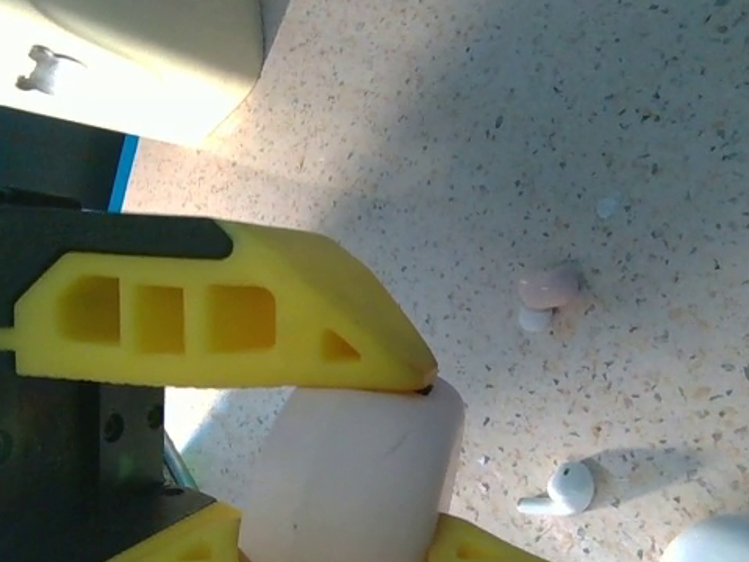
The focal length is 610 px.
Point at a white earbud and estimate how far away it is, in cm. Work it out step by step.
Position in the image: (569, 487)
Opposite edges: (549, 484), (574, 513)
Apparent size = √((574 - 549)² + (513 - 484)²) = 38 px
Physical size ≈ 1.3 cm
Depth = focal length · physical size / apparent size = 610 · 1.3 / 38 = 20.9 cm
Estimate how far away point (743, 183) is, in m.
0.18
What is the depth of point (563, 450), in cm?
22.5
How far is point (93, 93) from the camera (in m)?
0.39
